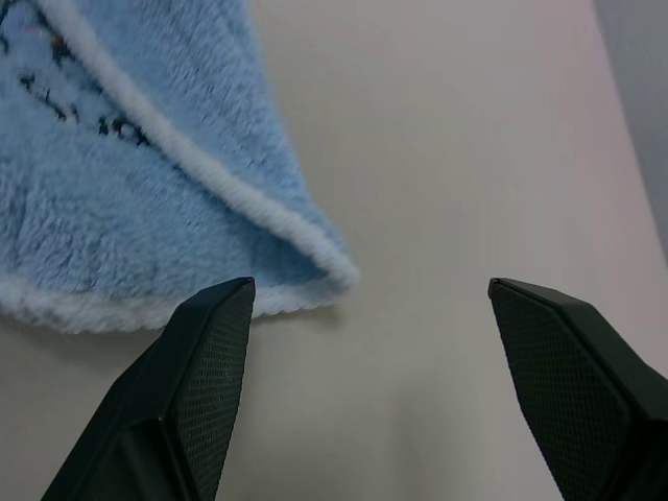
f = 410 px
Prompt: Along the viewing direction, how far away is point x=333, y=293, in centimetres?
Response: 13.6 centimetres.

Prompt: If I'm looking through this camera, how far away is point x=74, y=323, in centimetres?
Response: 8.8 centimetres.

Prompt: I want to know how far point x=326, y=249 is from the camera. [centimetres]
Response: 12.8 centimetres.

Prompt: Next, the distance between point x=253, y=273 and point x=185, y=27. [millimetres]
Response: 78 millimetres.

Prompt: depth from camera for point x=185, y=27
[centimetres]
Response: 12.5 centimetres.

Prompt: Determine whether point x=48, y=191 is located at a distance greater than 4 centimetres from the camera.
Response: Yes.

